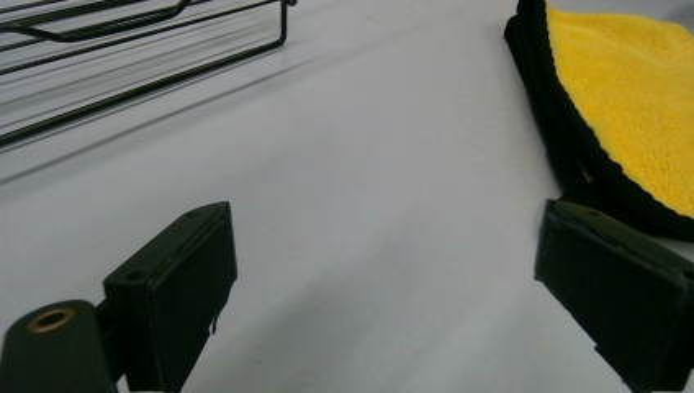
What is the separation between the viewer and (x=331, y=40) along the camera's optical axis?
26.0 centimetres

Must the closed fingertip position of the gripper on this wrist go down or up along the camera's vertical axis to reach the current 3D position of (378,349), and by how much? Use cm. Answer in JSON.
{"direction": "down", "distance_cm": 4.9}

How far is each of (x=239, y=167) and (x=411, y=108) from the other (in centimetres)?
11.0

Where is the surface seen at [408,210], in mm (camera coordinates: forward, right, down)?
(172, 29, 7)

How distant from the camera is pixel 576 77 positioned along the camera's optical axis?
0.759ft

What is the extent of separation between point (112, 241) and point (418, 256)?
0.13 meters

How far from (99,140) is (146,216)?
0.193ft

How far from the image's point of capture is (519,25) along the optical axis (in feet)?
0.86

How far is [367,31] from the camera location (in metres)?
0.27

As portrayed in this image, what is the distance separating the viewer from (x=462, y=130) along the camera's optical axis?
0.695 feet

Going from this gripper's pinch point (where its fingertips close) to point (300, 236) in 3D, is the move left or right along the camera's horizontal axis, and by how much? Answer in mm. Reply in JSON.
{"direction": "left", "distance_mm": 30}

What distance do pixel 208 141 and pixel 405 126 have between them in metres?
0.11

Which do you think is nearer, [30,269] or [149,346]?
[149,346]

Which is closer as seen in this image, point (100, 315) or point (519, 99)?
point (100, 315)

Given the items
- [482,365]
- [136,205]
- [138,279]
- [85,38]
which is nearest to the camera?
[138,279]

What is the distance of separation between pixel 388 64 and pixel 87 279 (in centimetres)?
21.1

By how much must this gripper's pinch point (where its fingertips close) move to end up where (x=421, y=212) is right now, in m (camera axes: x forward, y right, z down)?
(0.059, 0.026, 0.000)

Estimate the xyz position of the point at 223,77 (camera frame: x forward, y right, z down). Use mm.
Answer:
(220, -77, -74)

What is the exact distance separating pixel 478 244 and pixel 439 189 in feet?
0.11

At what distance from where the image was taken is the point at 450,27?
291mm

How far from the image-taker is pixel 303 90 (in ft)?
0.72

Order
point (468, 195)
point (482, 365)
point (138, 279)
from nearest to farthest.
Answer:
point (138, 279) < point (482, 365) < point (468, 195)

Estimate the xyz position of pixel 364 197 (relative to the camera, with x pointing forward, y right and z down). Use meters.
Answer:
(0.174, 0.008, 0.000)

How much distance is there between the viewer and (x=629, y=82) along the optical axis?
0.772ft

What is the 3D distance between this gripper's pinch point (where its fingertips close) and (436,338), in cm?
5.8

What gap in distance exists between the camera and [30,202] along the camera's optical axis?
154 millimetres
